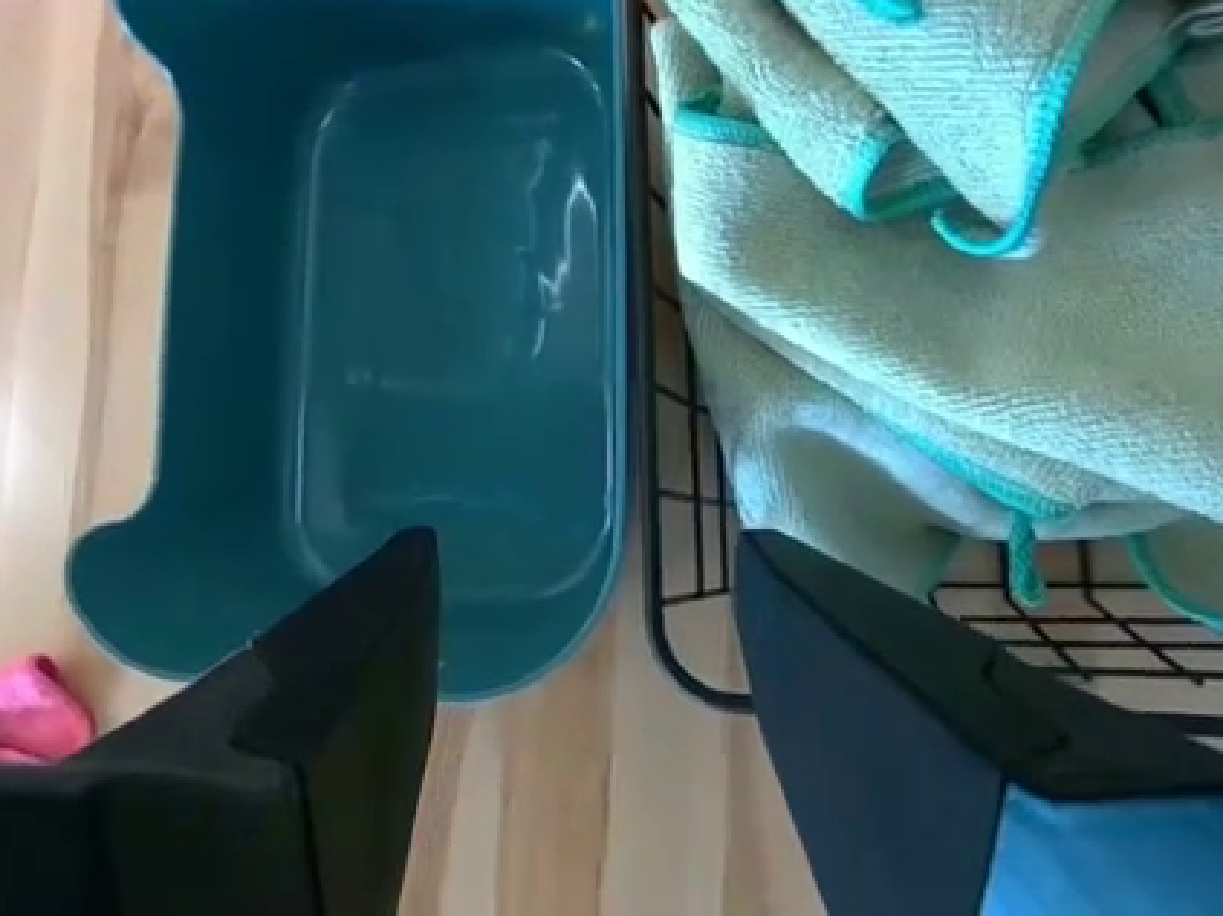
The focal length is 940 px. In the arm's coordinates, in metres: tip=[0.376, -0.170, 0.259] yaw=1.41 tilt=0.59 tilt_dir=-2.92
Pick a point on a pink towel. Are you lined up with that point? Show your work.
Pink towel: pixel (7, 715)
Spot straight below the gripper: (704, 583)
Error right in the image ≈ -0.311 m
Error up in the image ≈ -0.057 m
Image right, in the arm's axes = (cos(yaw), sin(yaw)) = (cos(1.41), sin(1.41)) = (0.160, 0.987)
Image up, in the arm's axes = (-sin(yaw), cos(yaw)) = (-0.987, 0.160)
Move = error right × image right + error up × image up = -0.311 × (0.160, 0.987) + (-0.057) × (-0.987, 0.160) = (0.006, -0.316) m
New position = tip + move = (0.376, -0.170) + (0.006, -0.316) = (0.382, -0.486) m
Distance to move = √(0.006² + (-0.316)²) = 0.316 m
Lined up (within 0.02 m)? 0.316 ≥ 0.02, so no
